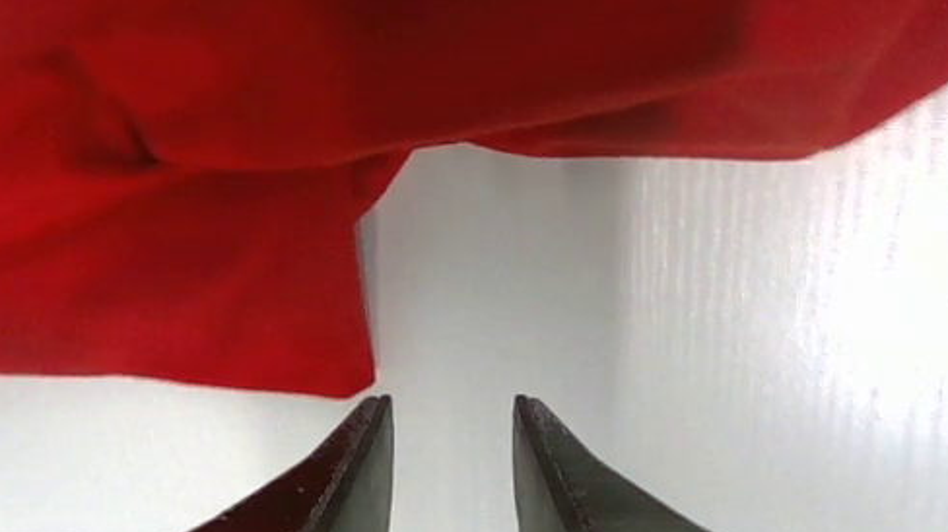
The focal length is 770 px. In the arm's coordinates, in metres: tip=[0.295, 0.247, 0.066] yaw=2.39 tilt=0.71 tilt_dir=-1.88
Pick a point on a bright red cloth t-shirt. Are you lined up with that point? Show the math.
Bright red cloth t-shirt: at (131, 86)
Going straight down, the gripper lands at: (522, 331)
Error right in the picture ≈ -0.085 m
Error up in the picture ≈ 0.062 m
Picture right, in the arm's axes = (cos(yaw), sin(yaw)) = (cos(2.39), sin(2.39)) = (-0.731, 0.683)
Picture up, in the arm's axes = (-sin(yaw), cos(yaw)) = (-0.683, -0.731)
Move = error right × picture right + error up × picture up = -0.085 × (-0.731, 0.683) + 0.062 × (-0.683, -0.731) = (0.020, -0.103) m
Goal = tip + move = (0.295, 0.247) + (0.020, -0.103) = (0.315, 0.144) m
Length of the move = √(0.020² + (-0.103)²) = 0.105 m
Lined up (within 0.02 m)? 0.105 ≥ 0.02, so no
